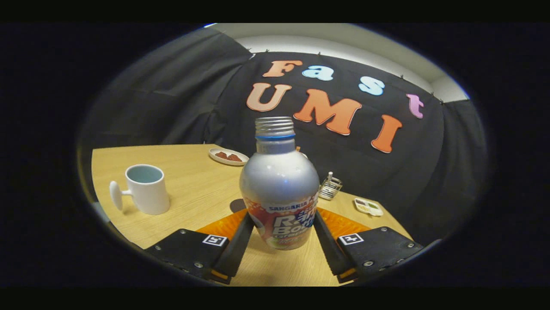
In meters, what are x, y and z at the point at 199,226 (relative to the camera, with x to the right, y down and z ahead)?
(-0.156, 0.148, 0.216)

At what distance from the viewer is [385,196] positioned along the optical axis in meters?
0.74

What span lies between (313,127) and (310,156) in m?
0.21

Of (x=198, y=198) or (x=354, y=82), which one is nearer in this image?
(x=198, y=198)

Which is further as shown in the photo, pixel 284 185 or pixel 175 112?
pixel 175 112

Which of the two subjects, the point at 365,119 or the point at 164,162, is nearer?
the point at 164,162

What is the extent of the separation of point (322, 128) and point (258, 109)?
45.7 centimetres

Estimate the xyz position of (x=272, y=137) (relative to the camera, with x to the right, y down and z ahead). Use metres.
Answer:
(-0.005, -0.018, 0.094)

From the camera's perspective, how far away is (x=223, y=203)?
1.054ft

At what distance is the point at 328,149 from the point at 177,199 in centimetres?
80.2

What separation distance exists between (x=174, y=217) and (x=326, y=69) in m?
1.12

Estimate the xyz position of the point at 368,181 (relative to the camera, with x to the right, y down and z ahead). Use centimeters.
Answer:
(57.6, 15.7, 76.9)

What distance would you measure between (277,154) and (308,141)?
78.2 cm

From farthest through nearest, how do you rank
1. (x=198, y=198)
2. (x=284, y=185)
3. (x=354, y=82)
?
(x=354, y=82), (x=198, y=198), (x=284, y=185)

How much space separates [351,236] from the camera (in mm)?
74

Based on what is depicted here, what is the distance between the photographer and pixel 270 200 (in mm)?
93

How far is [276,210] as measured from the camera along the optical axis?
3.82 inches

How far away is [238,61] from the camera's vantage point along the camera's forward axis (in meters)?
0.85

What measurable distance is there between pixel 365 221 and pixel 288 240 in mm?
511

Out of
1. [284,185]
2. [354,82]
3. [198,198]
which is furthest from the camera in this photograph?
[354,82]

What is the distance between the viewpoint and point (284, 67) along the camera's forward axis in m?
0.80

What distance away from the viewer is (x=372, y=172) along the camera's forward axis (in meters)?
0.75

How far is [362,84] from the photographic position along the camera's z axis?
2.165 ft
